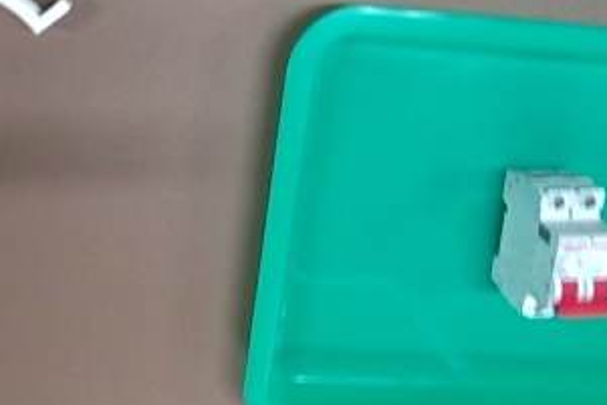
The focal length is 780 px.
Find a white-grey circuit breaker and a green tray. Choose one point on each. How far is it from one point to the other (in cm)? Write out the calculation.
White-grey circuit breaker: pixel (557, 244), depth ≈ 40.0 cm
Green tray: pixel (396, 275), depth ≈ 47.2 cm
Offset across the image ≈ 7.0 cm
Depth offset = 47.2 - 40.0 = 7.2 cm
Total distance = √(offset across the image² + depth offset²) = √(7.0² + 7.2²) = 10.0 cm
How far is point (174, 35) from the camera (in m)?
0.412
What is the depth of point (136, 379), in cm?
48.5
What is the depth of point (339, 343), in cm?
48.6
